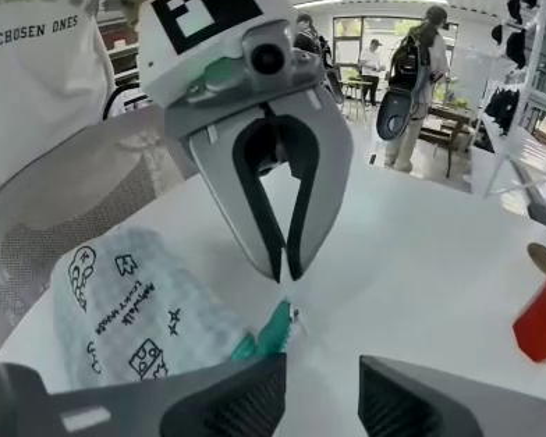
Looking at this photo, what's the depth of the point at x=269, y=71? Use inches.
About 4.4 inches from the camera.
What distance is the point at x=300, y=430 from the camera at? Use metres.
0.081 metres.
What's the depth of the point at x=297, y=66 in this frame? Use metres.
The point at x=297, y=66 sits about 0.110 metres away.
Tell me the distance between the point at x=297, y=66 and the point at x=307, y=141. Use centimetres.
Around 4.4 centimetres, point to point.
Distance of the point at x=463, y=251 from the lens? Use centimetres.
The point at x=463, y=251 sits about 15.1 centimetres away.
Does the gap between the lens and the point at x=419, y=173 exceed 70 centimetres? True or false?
True
